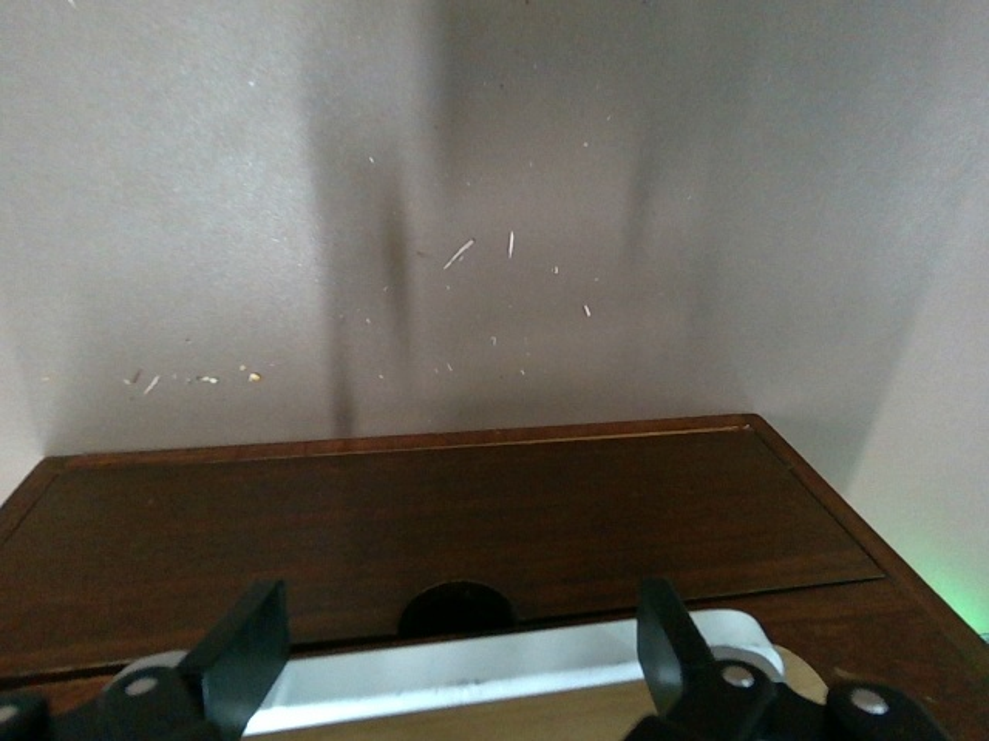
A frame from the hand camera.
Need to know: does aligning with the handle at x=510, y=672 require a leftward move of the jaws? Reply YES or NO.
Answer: NO
